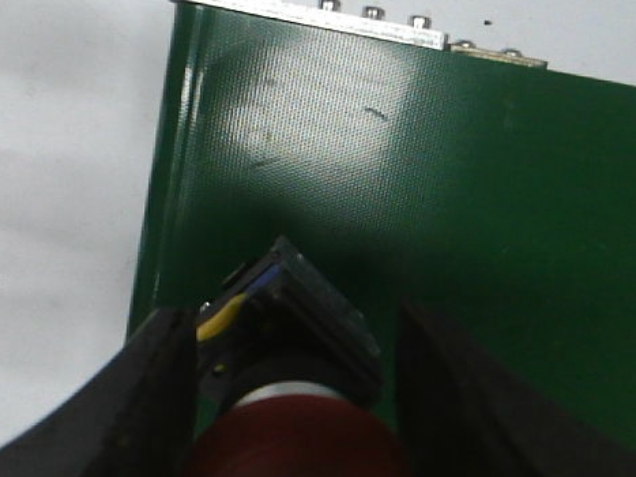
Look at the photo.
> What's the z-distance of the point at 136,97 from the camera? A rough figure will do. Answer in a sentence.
Looking through the camera, the point at 136,97 is about 251 mm away.
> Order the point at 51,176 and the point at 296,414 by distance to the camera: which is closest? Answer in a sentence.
In the depth comparison of the point at 51,176 and the point at 296,414, the closer one is the point at 296,414.
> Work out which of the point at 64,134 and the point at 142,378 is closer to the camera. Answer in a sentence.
Of the point at 64,134 and the point at 142,378, the camera is closer to the point at 142,378.
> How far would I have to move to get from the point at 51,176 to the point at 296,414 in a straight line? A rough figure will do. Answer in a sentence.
As the crow flies, the point at 51,176 to the point at 296,414 is 183 mm.
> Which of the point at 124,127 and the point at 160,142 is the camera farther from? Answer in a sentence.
Between the point at 160,142 and the point at 124,127, the one that lies farther from the camera is the point at 124,127.
